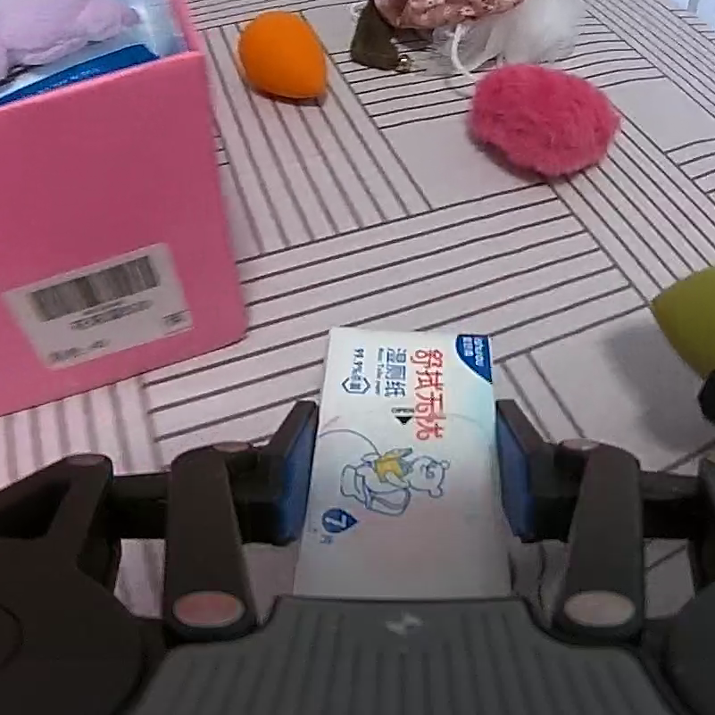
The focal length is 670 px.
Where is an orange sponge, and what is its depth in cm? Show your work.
Pixel: (285, 54)
Edges: (236, 58), (327, 58)
Span in pixels = 327 - 236 = 91 px
True span ≈ 4.4 cm
Distance = focal length × true span / span in pixels = 670 × 4.4 / 91 = 32.4 cm
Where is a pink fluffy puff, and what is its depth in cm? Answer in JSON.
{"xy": [543, 121], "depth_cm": 27.1}
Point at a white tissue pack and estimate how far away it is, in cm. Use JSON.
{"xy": [406, 424], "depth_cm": 14.4}
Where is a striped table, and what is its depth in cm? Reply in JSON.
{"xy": [660, 68], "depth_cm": 36.9}
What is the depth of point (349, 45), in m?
0.36
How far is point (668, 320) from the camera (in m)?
0.18
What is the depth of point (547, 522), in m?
0.10
